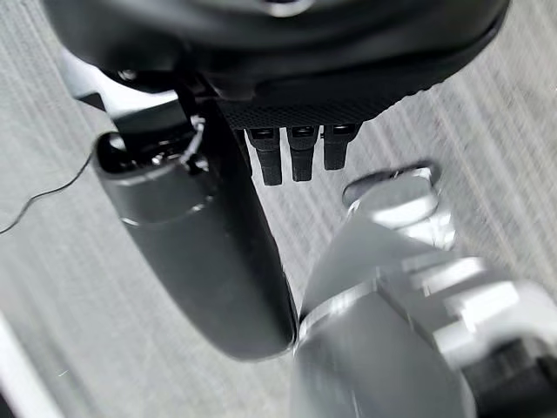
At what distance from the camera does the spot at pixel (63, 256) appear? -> 97.6 cm
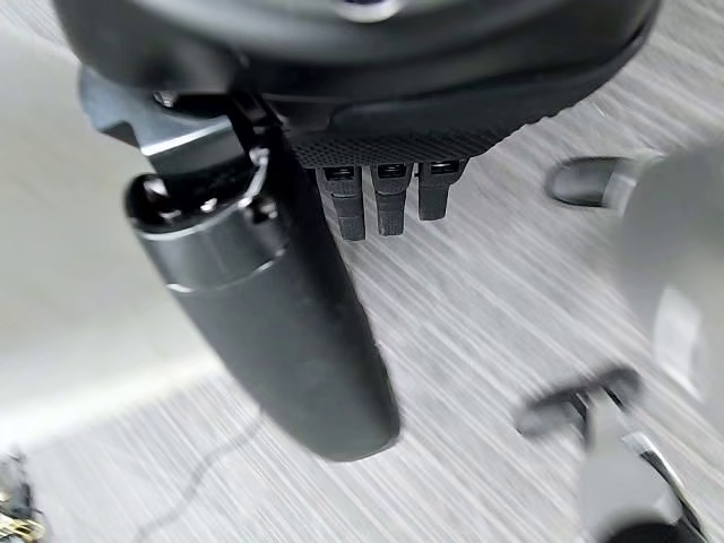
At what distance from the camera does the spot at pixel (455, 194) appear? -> 60.4 cm
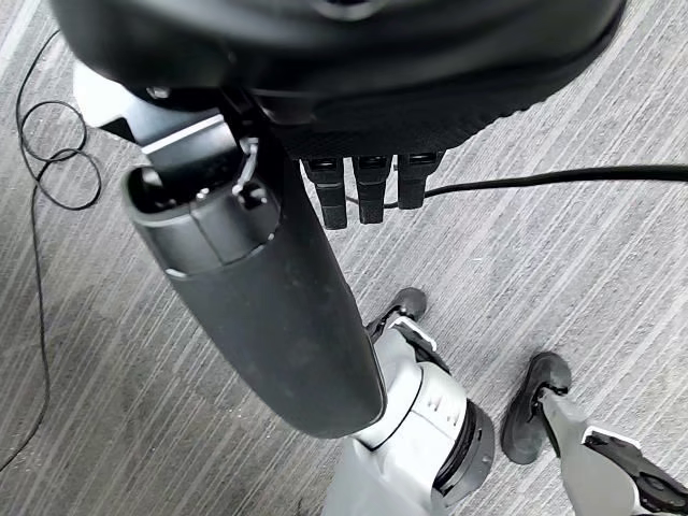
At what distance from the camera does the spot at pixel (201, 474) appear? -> 64.9 cm
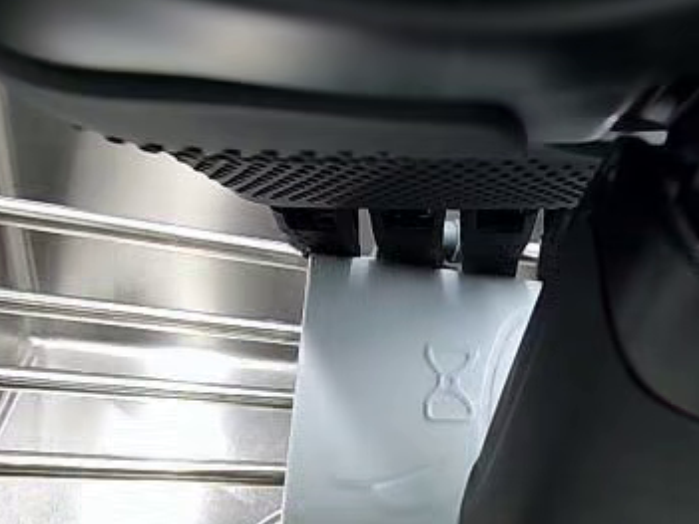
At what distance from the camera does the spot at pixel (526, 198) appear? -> 8.2 cm
